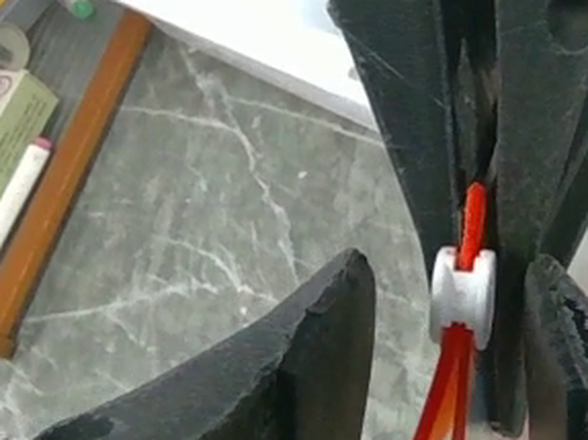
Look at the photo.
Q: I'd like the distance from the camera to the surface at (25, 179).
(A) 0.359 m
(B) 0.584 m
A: (B)
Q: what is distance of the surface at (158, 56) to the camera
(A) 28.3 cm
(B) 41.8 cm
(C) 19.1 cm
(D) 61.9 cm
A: (D)
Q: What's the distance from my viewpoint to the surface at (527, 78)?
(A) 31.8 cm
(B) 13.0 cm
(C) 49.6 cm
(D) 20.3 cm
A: (B)
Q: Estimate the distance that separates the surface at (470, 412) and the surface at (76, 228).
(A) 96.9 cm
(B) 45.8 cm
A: (B)
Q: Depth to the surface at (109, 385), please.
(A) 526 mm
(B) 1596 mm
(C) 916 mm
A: (A)
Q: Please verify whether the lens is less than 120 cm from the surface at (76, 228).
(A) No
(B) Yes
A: (B)
